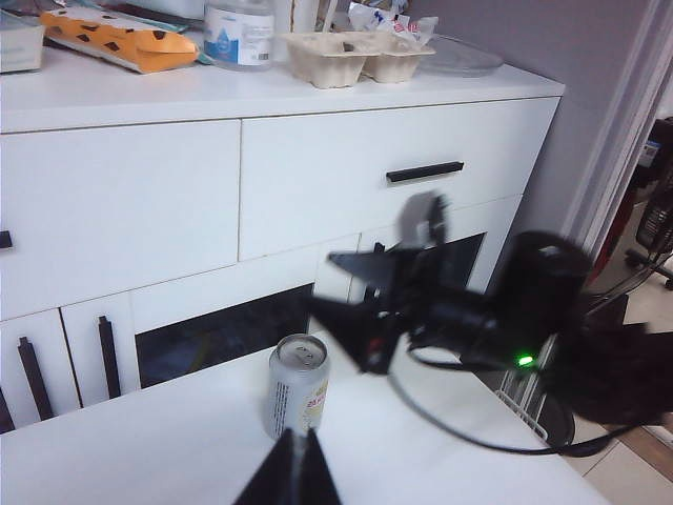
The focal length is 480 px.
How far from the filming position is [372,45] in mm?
628

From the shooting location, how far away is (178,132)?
0.48 m

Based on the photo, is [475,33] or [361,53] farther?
[475,33]

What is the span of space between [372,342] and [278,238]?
0.974ft

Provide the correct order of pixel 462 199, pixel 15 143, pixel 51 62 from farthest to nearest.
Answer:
1. pixel 462 199
2. pixel 51 62
3. pixel 15 143

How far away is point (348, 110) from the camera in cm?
58.6

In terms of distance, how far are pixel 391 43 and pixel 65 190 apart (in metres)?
0.45

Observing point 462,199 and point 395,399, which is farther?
point 462,199

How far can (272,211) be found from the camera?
603 mm

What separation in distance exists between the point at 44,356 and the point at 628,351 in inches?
22.56

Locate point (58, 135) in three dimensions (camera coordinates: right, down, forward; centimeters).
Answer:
(-25.1, -10.4, 41.9)

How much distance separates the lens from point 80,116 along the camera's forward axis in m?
0.42

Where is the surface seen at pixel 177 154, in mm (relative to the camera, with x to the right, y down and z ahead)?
(-172, -102, 490)

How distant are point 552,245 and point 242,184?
0.34 metres

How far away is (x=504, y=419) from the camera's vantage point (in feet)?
2.02

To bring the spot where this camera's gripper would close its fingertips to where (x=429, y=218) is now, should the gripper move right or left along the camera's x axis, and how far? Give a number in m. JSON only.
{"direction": "right", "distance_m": 0.076}

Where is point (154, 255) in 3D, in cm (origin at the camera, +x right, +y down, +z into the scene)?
(-21.6, 0.2, 54.0)

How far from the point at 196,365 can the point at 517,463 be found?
1.436 feet

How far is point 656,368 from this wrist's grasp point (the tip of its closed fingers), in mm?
351

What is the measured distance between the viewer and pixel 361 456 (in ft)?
1.78

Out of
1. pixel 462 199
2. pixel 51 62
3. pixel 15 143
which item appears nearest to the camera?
pixel 15 143

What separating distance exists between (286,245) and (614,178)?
1.916ft

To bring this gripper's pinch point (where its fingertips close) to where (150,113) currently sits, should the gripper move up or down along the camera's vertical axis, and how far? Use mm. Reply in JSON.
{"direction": "up", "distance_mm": 171}

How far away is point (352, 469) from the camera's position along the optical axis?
52.7 centimetres

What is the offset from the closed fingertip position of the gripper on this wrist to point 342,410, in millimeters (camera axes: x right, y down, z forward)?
(5, 157, 497)

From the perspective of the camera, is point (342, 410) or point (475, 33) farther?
point (475, 33)

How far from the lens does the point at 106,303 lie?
1.769 feet
